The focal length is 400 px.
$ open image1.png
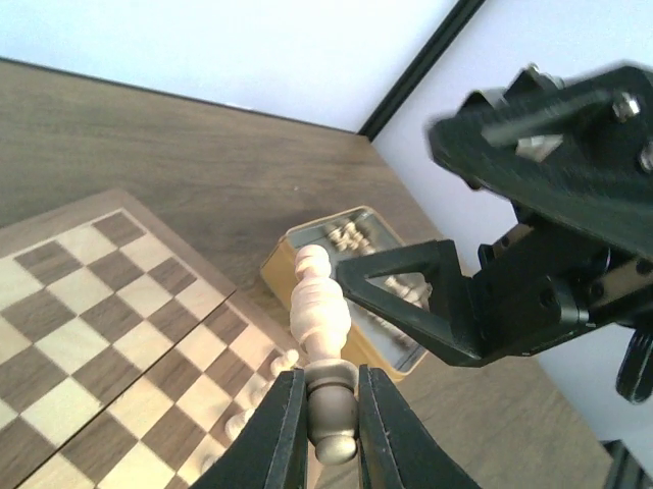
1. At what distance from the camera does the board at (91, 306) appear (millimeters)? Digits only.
276
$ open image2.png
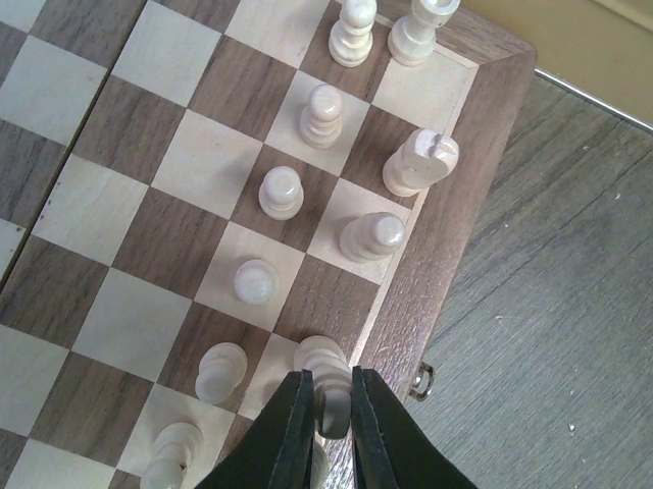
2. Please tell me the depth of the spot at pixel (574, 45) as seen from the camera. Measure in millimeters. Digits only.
163
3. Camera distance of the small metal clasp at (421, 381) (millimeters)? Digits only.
159
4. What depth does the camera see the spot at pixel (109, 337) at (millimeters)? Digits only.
135
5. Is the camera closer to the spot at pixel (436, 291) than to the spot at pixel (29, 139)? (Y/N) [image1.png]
Y
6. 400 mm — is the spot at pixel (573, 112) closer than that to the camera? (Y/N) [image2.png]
Y
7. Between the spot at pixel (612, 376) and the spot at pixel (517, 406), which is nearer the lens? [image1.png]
spot at pixel (517, 406)
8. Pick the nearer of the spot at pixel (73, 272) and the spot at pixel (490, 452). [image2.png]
spot at pixel (73, 272)
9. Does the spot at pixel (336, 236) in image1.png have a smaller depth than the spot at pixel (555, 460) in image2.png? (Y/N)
N
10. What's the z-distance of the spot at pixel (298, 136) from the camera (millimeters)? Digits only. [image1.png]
684
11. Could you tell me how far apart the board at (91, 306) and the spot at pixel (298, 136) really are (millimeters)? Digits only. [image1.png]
482
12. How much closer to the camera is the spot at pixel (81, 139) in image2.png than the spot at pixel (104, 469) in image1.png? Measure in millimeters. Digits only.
86
